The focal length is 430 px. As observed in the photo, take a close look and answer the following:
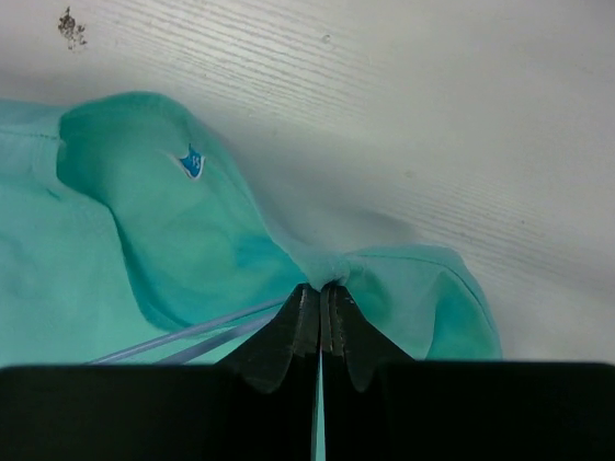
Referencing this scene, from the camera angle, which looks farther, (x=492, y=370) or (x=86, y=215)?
(x=86, y=215)

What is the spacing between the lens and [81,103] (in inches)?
8.85

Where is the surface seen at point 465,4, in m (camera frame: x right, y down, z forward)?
(0.083, -0.119, 0.223)

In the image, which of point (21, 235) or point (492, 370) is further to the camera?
point (21, 235)

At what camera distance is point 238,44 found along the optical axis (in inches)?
9.26

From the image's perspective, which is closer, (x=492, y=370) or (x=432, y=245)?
(x=492, y=370)

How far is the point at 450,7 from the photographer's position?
224mm

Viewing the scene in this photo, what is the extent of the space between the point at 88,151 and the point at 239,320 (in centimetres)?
12.5

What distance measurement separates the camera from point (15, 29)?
24.4cm

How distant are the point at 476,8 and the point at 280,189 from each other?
14.2 cm

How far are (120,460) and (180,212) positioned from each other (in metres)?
0.227

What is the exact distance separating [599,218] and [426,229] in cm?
9.4

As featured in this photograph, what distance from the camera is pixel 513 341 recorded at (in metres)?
0.241

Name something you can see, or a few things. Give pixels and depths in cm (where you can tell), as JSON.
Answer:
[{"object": "hanger wires", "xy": [204, 347]}, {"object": "fabric", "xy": [171, 235], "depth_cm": 24.8}]

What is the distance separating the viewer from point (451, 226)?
237 mm

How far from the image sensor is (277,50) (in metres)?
0.234

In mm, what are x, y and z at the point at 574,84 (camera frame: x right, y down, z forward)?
(142, -77, 223)

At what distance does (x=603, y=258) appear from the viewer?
23.2cm
